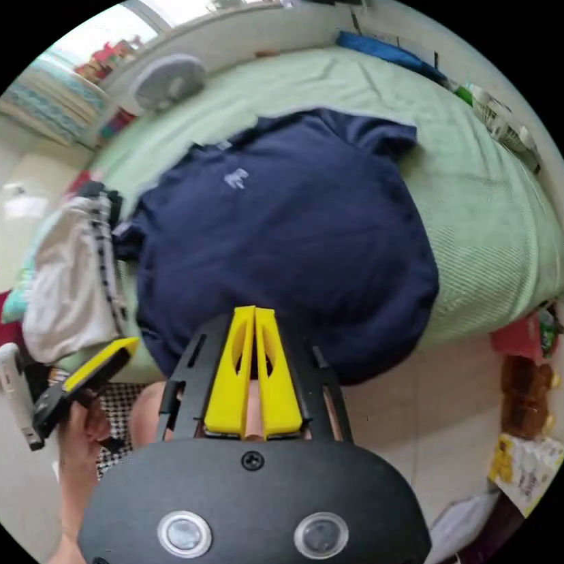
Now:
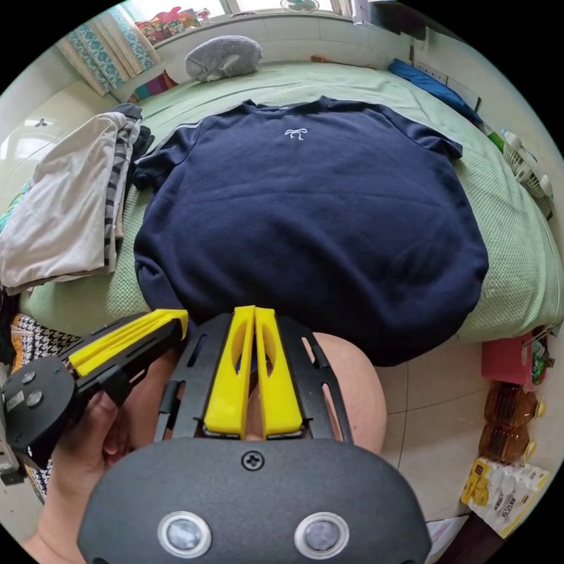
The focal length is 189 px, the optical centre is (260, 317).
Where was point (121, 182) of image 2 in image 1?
[109, 260]
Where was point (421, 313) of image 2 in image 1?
[364, 349]
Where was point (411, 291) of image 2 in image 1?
[351, 331]
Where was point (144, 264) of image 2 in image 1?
[146, 333]
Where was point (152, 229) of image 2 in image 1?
[144, 306]
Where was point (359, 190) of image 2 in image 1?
[297, 239]
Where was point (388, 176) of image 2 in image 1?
[327, 209]
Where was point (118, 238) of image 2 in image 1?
[122, 308]
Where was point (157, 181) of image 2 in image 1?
[136, 255]
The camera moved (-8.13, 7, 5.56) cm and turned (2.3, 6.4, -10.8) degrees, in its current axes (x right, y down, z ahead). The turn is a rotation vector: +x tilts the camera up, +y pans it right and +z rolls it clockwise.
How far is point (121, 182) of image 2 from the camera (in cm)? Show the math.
Match in image 1: (109, 260)
Lens distortion: too large to triangulate
Depth ≈ 23.7 cm
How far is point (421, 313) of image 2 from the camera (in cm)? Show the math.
Match in image 1: (364, 349)
Lens distortion: too large to triangulate
Depth ≈ 15.8 cm
